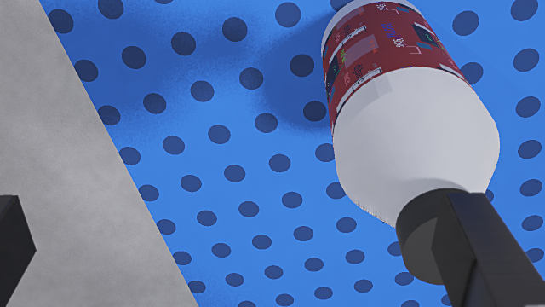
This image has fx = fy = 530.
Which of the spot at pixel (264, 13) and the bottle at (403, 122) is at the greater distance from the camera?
the spot at pixel (264, 13)

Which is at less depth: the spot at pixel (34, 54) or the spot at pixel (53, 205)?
the spot at pixel (34, 54)

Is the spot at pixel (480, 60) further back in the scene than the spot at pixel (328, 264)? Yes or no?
no

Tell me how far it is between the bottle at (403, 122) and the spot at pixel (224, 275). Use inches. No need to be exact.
around 10 inches

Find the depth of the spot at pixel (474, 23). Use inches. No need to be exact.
around 12 inches

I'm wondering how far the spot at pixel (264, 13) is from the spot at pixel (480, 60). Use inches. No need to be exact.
around 5 inches

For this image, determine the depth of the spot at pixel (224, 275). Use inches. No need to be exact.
around 16 inches

